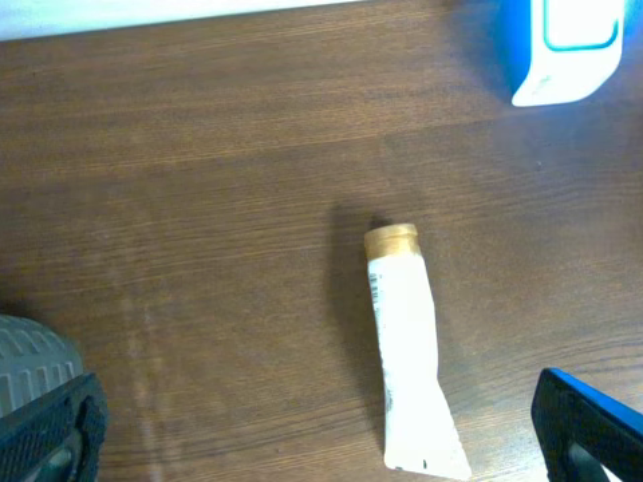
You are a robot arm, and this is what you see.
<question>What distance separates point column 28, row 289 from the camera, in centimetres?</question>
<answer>39.4 centimetres</answer>
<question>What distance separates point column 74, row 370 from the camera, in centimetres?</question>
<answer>36.3 centimetres</answer>
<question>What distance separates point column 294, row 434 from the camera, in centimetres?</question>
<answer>39.0 centimetres</answer>
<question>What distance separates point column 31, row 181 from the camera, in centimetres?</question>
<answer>40.9 centimetres</answer>
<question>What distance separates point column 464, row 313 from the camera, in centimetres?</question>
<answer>41.7 centimetres</answer>
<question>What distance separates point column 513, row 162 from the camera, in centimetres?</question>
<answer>44.4 centimetres</answer>
